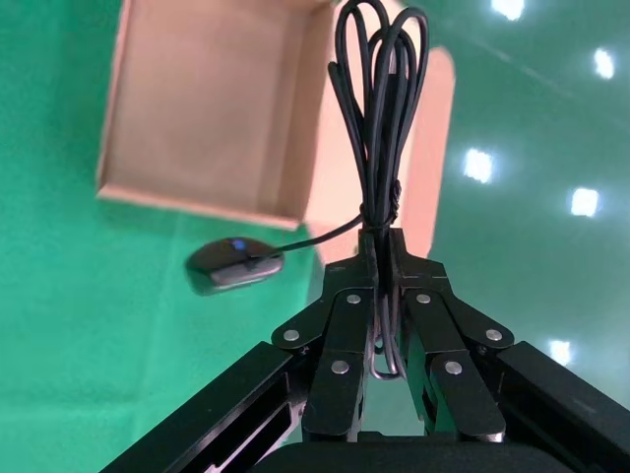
Give me the range from the camera to the spot at pixel column 390, row 408. Answer: That's 54.6 centimetres.
Is the spot at pixel column 483, row 327 more distant from the camera than 5.9 centimetres? Answer: yes
Please estimate how far the spot at pixel column 443, row 97 lies from the spot at pixel column 226, row 170. Answer: They're about 31.0 centimetres apart.
